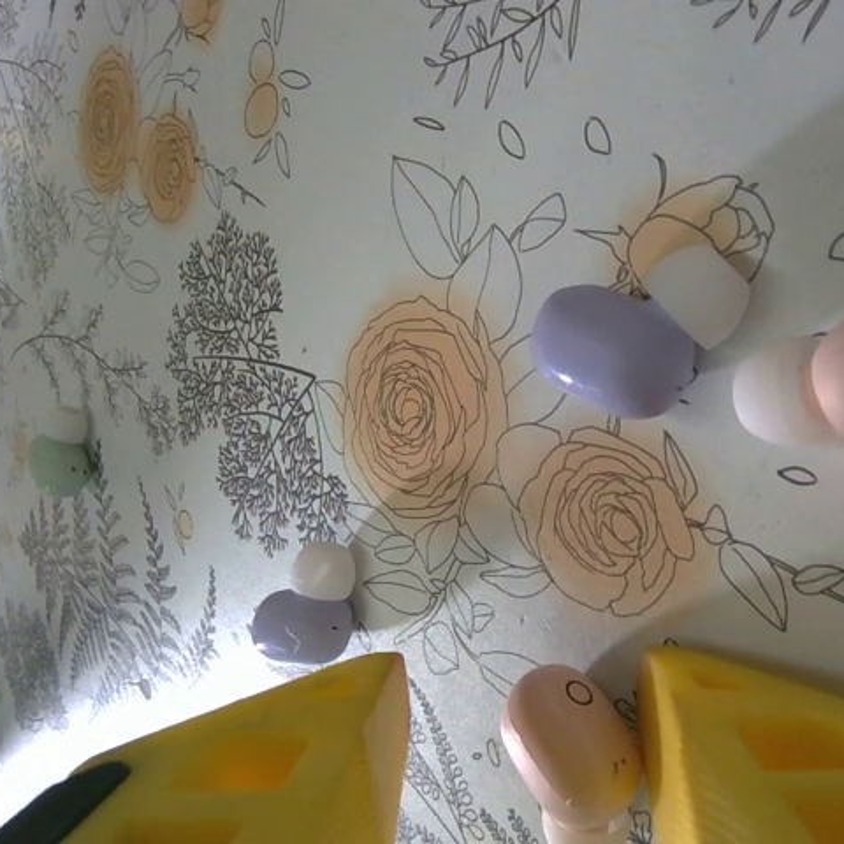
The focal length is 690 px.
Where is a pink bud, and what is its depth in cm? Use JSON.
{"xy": [572, 748], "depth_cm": 9.1}
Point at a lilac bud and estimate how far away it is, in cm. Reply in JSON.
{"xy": [616, 349], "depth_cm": 8.0}
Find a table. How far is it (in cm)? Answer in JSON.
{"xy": [475, 176], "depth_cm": 11.0}
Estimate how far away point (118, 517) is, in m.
0.202
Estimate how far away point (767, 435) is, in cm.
7.7
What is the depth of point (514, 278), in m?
0.106
